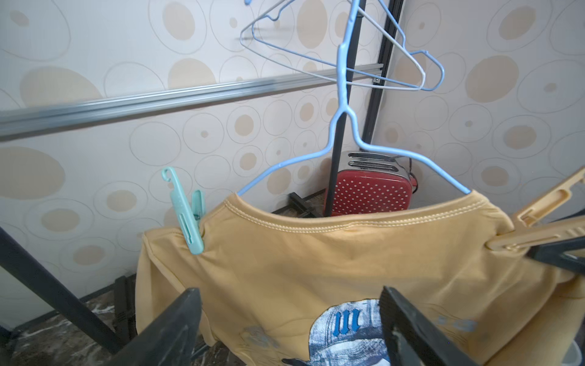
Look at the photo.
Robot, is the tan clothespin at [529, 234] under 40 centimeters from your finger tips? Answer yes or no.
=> Yes
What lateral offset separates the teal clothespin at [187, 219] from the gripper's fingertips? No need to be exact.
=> 9 centimeters left
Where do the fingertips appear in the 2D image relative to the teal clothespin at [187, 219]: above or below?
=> Below
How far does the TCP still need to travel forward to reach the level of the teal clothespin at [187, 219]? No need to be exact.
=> Around 8 centimeters
